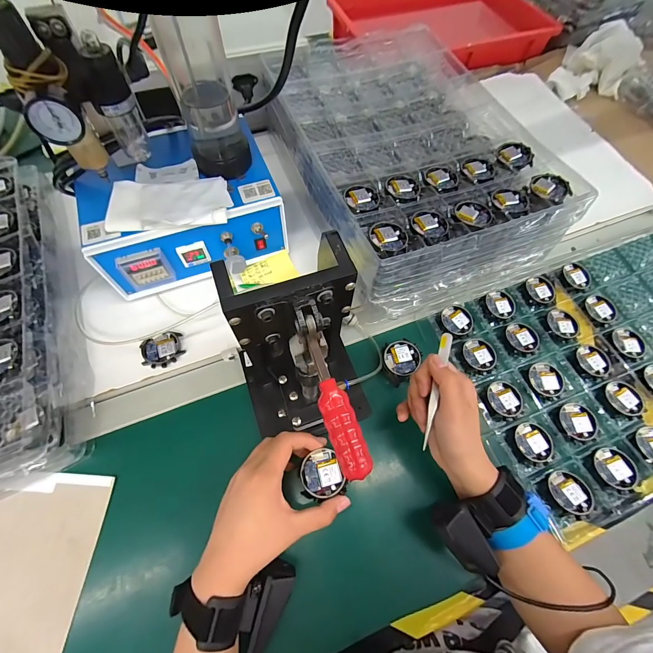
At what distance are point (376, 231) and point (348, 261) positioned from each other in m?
0.165

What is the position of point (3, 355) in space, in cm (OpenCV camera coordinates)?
(-34.4, 3.1, 35.5)

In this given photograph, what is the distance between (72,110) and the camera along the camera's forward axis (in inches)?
11.40

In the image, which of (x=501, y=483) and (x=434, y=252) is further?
(x=434, y=252)

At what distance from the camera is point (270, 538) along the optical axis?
0.283m

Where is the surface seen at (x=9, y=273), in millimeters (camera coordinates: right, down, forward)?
(-388, -65, 408)

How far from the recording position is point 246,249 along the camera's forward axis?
1.503 ft

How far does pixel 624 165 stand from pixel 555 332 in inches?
15.54

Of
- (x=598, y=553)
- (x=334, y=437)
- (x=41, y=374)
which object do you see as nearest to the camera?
(x=334, y=437)

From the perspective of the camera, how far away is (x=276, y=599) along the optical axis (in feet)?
0.960

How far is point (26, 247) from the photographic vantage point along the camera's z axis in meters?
0.424

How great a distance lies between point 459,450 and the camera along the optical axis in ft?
1.001

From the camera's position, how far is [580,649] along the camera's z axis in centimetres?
26.5

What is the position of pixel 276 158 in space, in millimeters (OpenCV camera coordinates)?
(-88, -295, 587)

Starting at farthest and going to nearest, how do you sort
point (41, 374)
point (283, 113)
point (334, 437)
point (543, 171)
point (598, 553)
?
1. point (598, 553)
2. point (283, 113)
3. point (543, 171)
4. point (41, 374)
5. point (334, 437)

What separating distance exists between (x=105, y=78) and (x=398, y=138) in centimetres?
36.4

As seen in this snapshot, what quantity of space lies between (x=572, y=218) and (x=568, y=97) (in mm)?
514

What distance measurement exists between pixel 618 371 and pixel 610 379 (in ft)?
0.083

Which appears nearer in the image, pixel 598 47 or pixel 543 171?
pixel 543 171

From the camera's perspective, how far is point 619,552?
0.968 m

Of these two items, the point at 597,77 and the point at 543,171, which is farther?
the point at 597,77

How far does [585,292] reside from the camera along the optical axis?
487mm

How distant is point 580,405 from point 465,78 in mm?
519
